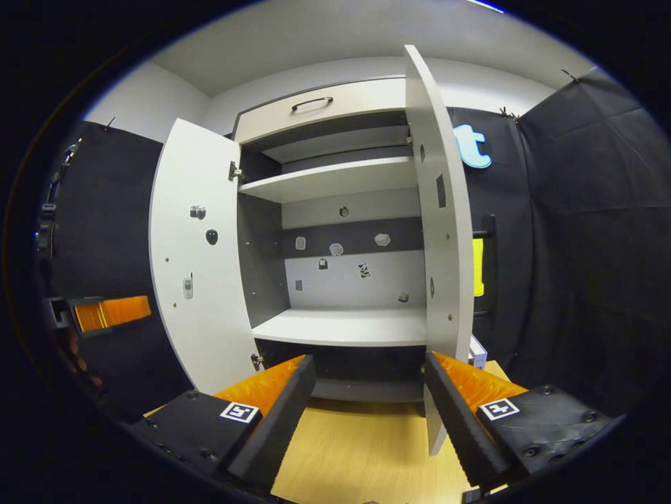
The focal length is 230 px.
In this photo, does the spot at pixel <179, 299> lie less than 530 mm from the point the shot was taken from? yes
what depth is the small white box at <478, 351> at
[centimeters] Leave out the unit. 39.8
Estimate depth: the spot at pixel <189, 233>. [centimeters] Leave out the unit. 40.8
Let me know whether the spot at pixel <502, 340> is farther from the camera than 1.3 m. no
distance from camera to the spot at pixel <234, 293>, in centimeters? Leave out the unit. 52.4
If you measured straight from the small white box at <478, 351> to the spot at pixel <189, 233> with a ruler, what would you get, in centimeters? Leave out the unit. 72.2
